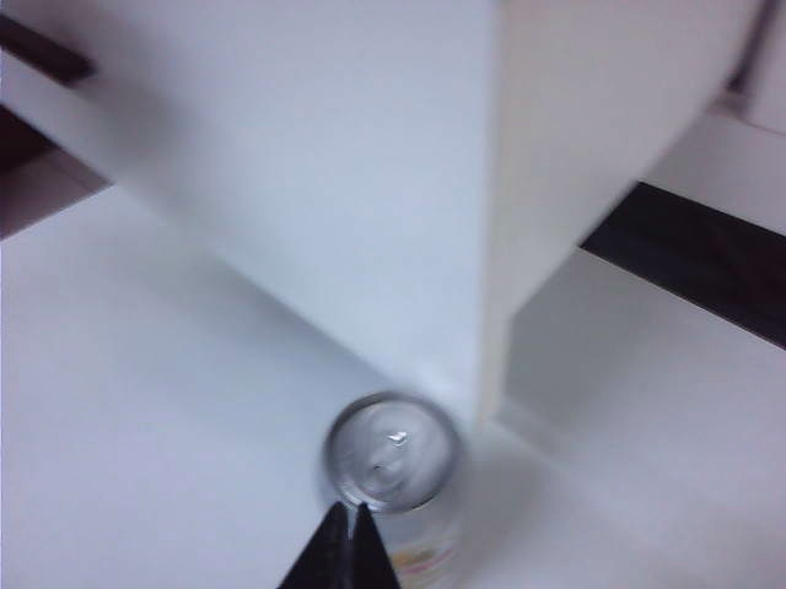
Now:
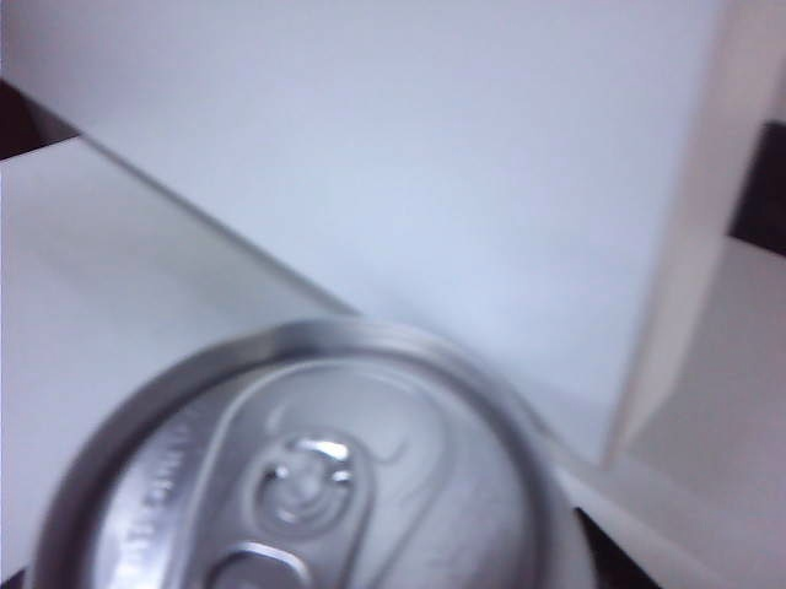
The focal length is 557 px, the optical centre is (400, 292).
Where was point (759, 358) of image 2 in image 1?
[608, 348]
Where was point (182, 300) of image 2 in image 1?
[255, 317]
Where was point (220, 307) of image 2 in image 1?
[282, 322]
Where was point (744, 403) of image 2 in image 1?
[594, 376]
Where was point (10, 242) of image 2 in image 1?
[121, 274]
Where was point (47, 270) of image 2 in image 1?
[157, 297]
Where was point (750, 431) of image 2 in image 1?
[594, 392]
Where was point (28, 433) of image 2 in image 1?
[187, 411]
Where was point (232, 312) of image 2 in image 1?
[290, 325]
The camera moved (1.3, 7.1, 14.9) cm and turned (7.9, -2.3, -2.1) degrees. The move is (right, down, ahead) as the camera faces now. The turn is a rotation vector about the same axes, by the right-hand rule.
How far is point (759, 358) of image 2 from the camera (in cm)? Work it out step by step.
Same point in image 1: (608, 348)
Lens distortion: small
Corrected for the turn = (608, 348) rotated by (-7.9, 2.3, 2.1) degrees = (636, 437)
Disparity in x = 636 - 759 = -123 px
Pixels from centre = 636 - 400 = 236 px
Depth = (focal length * move right - pixels from centre * move ahead) / disparity = (557 * 1.3 - 236 * 14.9) / (-123) = (724.1 - 3516.4) / (-123) = -2792.3 / (-123) = 22.7 cm
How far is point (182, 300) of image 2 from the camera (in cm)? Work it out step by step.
Same point in image 1: (255, 317)
Lens distortion: small
Corrected for the turn = (255, 317) rotated by (-7.9, 2.3, 2.1) degrees = (274, 389)
Disparity in x = 274 - 182 = 92 px
Pixels from centre = 274 - 400 = -126 px
Depth = (focal length * move right - pixels from centre * move ahead) / disparity = (557 * 1.3 - (-126) * 14.9) / 92 = (724.1 - (-1877.4)) / 92 = 2601.5 / 92 = 28.3 cm
